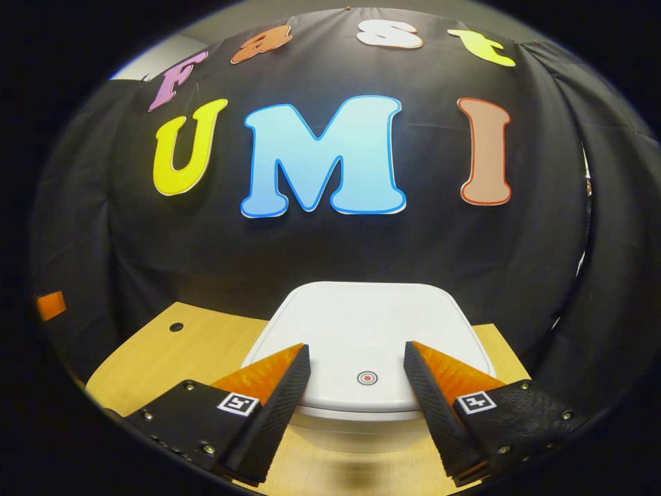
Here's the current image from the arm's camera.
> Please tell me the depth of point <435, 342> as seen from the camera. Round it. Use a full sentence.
The distance between the lens and point <435, 342> is 0.16 meters.
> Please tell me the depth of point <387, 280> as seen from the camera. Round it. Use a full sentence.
The distance between the lens and point <387, 280> is 0.49 meters.
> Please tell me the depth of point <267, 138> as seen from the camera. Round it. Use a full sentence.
The distance between the lens and point <267, 138> is 0.42 meters.
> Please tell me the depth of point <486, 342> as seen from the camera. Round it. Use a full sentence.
The distance between the lens and point <486, 342> is 0.44 meters.
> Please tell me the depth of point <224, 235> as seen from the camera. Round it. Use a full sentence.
The distance between the lens and point <224, 235> is 0.51 meters.
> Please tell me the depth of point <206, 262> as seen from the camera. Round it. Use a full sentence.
The distance between the lens and point <206, 262> is 0.55 meters.
